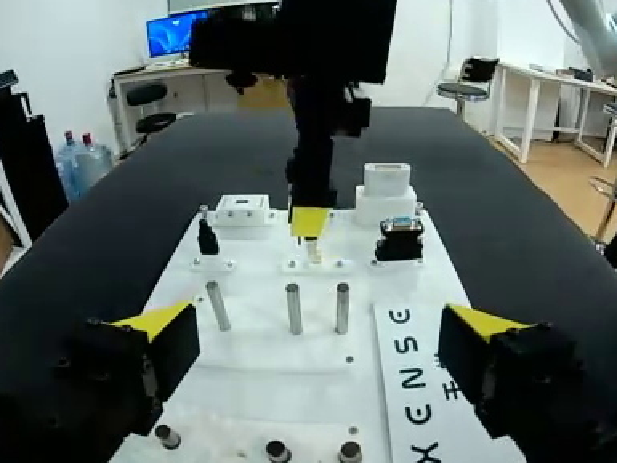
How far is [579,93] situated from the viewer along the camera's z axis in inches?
93.43

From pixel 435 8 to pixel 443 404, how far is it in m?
3.039

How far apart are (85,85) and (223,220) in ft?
7.832

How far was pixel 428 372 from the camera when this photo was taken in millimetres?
188

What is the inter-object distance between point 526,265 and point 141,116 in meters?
2.892

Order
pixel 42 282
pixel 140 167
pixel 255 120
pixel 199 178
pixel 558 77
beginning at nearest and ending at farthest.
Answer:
pixel 42 282 < pixel 199 178 < pixel 140 167 < pixel 255 120 < pixel 558 77

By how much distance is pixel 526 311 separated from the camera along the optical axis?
223mm

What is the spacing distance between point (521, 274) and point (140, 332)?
295 millimetres

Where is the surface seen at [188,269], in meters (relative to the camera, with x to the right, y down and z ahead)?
(-0.106, 0.036, 0.287)

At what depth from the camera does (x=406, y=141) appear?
22.00 inches

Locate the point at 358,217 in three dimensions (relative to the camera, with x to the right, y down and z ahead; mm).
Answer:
(50, -14, 338)

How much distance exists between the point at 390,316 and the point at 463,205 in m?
0.203

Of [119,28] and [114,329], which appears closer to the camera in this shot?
[114,329]

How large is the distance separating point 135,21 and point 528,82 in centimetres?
351.7

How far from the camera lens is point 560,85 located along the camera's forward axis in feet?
7.615

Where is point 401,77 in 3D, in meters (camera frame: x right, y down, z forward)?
(0.809, -1.316, 2.626)

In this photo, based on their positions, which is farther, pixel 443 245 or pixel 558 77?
pixel 558 77

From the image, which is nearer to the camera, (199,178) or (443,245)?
(443,245)

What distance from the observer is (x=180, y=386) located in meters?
0.187

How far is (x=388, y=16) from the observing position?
0.488ft

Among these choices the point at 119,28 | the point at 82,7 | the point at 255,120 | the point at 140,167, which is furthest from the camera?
the point at 119,28

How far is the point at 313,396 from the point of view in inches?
7.20

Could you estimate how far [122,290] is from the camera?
269mm
